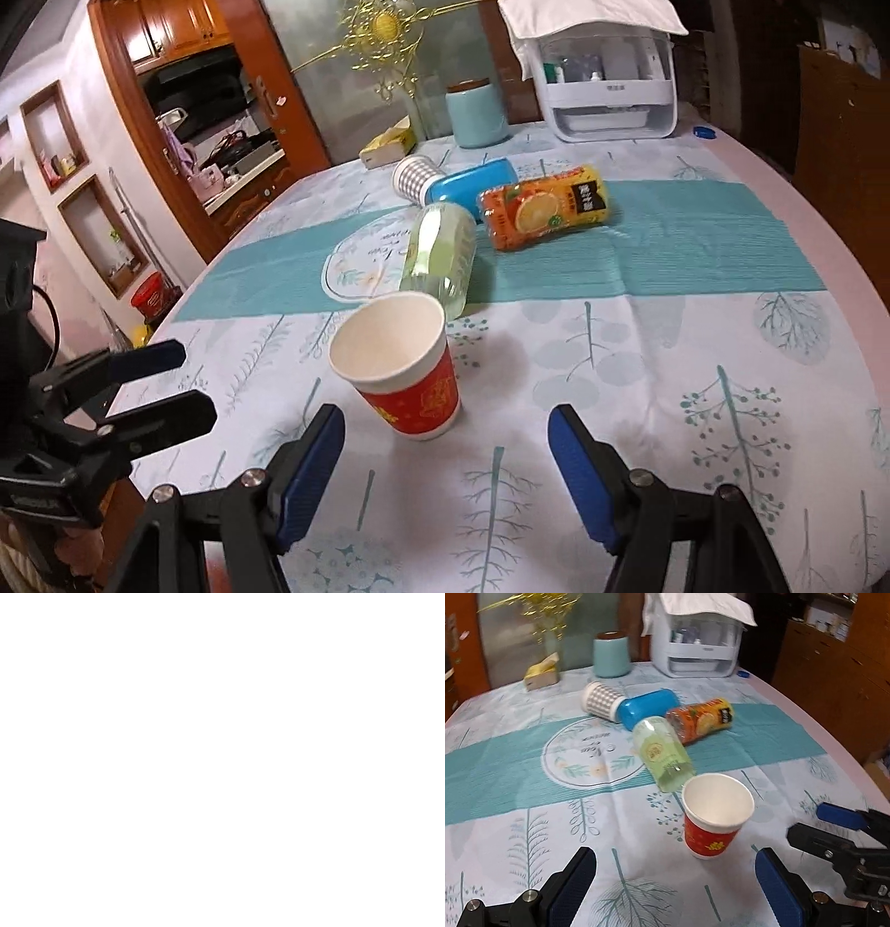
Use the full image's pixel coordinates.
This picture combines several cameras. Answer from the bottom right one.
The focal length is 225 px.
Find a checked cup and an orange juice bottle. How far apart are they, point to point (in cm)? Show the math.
Checked cup: at (600, 702), depth ≈ 38.4 cm
Orange juice bottle: at (702, 720), depth ≈ 36.1 cm
Difference in the image plane ≈ 19.2 cm
Depth difference = 38.4 − 36.1 = 2.3 cm
Straight-line distance = √(difference in the image plane² + depth difference²) = √(19.2² + 2.3²) = 19.3 cm
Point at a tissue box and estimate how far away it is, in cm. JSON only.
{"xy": [542, 673], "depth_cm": 50.8}
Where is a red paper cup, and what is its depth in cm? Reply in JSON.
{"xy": [713, 815], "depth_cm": 20.6}
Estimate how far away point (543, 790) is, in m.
0.292
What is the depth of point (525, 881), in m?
0.199
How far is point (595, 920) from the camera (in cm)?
18.8
